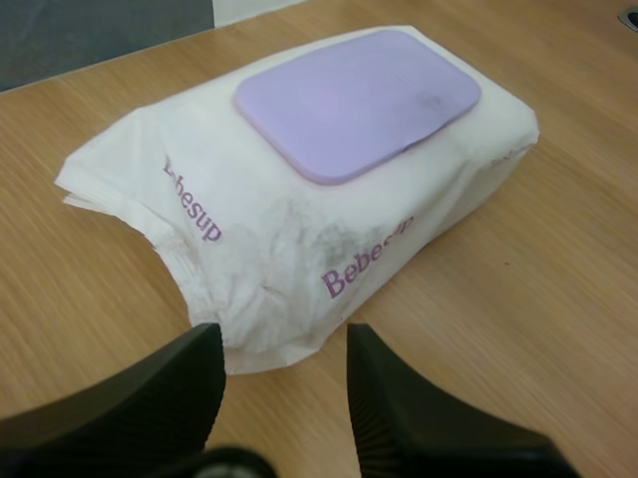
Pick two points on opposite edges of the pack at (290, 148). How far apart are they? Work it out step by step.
True size: about 11.9 cm
Opposite edges: (225, 75), (399, 268)
Size in the image = sqrt((399 - 225)^2 + (268 - 75)^2) = 260 px
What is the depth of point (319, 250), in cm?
14.0
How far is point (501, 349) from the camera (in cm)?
20.2
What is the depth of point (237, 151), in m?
0.15
